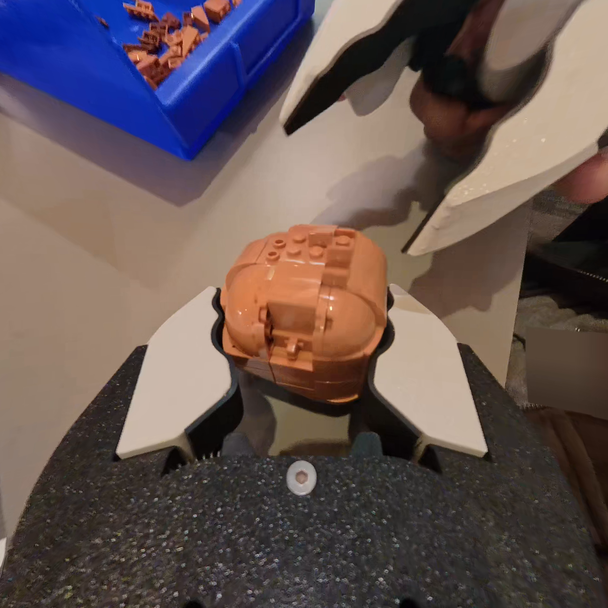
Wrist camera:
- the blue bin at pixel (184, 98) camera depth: 14.1 centimetres
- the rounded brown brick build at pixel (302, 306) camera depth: 7.8 centimetres
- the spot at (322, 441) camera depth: 13.5 centimetres
